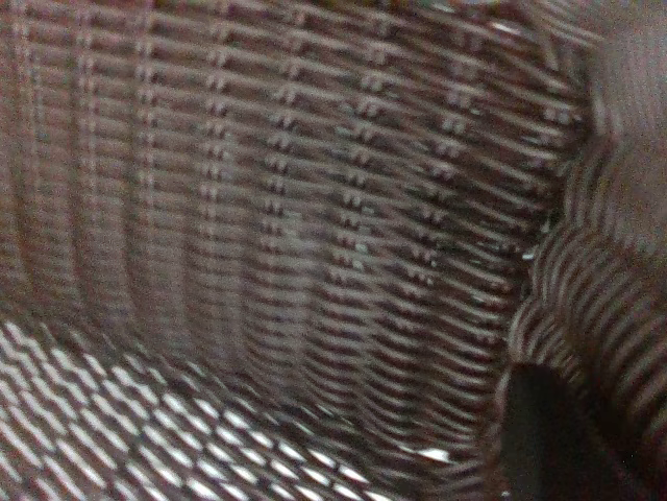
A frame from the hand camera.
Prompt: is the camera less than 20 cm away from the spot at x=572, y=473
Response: yes

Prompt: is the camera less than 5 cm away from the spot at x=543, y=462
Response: no

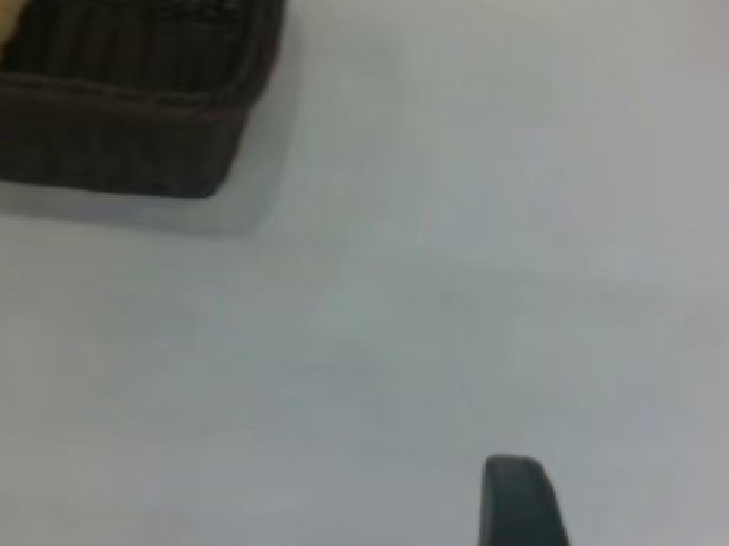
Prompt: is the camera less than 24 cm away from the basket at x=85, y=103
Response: no

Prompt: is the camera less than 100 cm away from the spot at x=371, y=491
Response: yes

